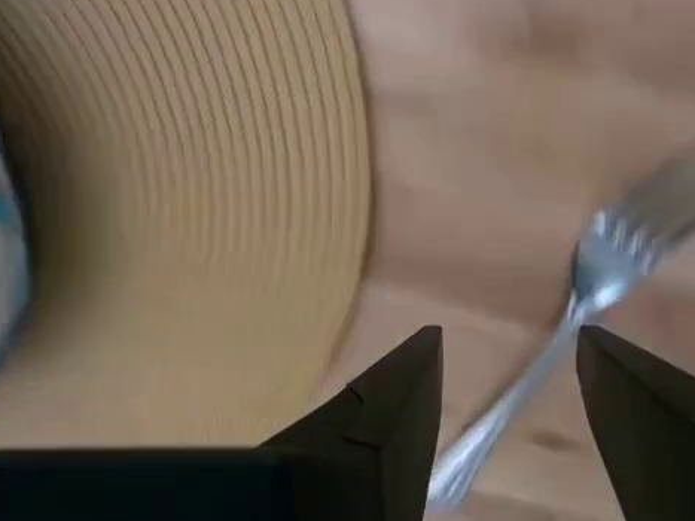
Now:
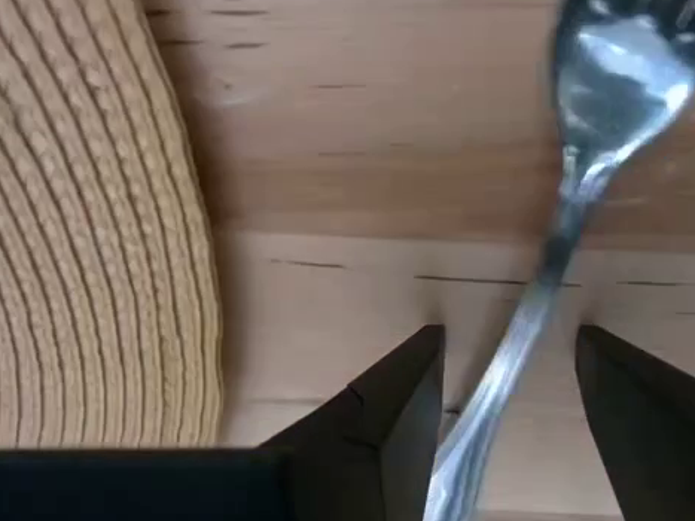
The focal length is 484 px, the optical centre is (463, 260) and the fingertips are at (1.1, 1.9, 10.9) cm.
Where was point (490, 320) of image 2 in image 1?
[510, 367]
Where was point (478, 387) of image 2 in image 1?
[492, 403]
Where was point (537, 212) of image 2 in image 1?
[553, 316]
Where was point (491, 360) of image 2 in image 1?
[506, 391]
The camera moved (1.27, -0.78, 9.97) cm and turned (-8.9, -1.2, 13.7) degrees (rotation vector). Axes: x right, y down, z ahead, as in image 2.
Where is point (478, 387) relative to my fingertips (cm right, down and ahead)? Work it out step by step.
In image 1: (492, 403)
Lens distortion: small
With the camera's turn undone = (492, 403) rotated by (8.9, 1.2, -13.7) degrees = (524, 313)
Parallax in y = 313 − 387 = -74 px
Pixels from centre = 313 − 260 = 53 px
Depth = (focal length × move down − pixels from centre × move ahead) ÷ parallax = (484 × (-0.78) − 53 × 9.97) ÷ (-74) = (-377.52 − 528.41) ÷ (-74) = -905.93 ÷ (-74) = 12.2 cm
Right of the camera = (x − centre x) × depth ÷ focal length = (478 − 463) × 12.2 ÷ 484 = 0.4 cm
Down from the camera = (y − centre y) × depth ÷ focal length = (387 − 260) × 12.2 ÷ 484 = 3.2 cm
From the fingertips = (right, down, depth) − fingertips = (0.4, 3.2, 12.2) − (1.1, 1.9, 10.9) = (-0.7, 1.3, 1.3) cm
Between the fingers? maybe
